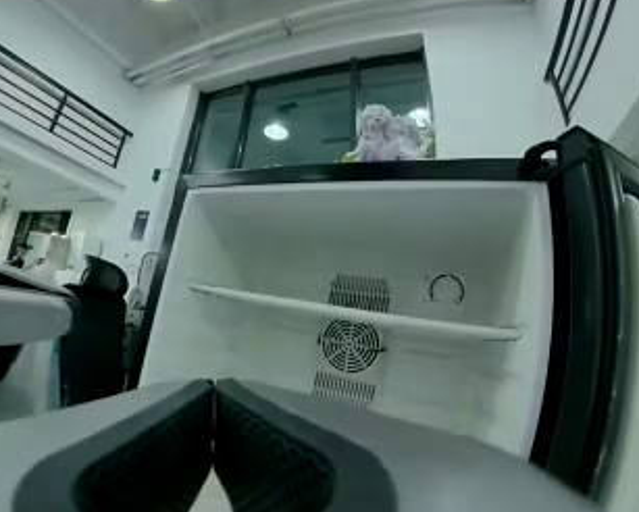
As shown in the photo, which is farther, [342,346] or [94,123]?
[94,123]

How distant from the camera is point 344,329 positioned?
0.47 meters

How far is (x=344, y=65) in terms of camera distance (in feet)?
13.58

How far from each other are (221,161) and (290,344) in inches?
170.36

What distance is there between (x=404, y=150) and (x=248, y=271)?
0.30 metres

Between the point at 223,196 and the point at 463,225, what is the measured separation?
0.889 feet

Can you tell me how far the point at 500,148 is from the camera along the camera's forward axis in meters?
3.02

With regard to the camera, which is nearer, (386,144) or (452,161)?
(452,161)

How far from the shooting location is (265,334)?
0.51 m

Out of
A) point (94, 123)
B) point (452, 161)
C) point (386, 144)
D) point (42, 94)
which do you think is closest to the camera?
point (452, 161)

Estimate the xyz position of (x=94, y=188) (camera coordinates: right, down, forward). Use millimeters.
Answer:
(-3386, -1036, 3865)

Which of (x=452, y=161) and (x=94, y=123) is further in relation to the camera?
(x=94, y=123)

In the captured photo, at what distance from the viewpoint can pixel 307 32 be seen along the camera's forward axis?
3917 millimetres

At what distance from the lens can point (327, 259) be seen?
1.697 ft

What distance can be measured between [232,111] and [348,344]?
4.85 meters

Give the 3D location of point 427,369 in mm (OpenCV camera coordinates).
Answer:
(152, 153, 433)

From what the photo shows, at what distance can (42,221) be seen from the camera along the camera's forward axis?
438.8 cm

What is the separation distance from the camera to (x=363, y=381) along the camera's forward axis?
1.494ft

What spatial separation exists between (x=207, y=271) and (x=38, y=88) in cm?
486.6

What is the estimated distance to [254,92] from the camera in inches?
175.81

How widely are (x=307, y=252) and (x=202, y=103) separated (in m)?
5.19

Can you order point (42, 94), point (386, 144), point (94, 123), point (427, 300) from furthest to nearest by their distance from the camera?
point (94, 123) → point (42, 94) → point (427, 300) → point (386, 144)

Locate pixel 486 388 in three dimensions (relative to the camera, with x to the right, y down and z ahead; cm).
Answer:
(19.4, 14.7, 34.9)
